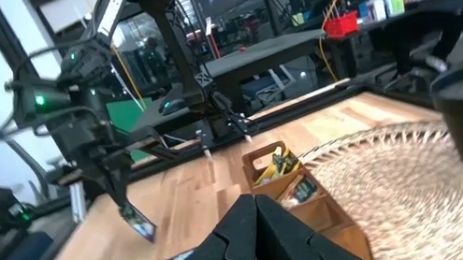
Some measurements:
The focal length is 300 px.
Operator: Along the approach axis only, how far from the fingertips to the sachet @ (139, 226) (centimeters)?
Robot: 30.6cm
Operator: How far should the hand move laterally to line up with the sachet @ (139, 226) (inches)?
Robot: left by 6.0in
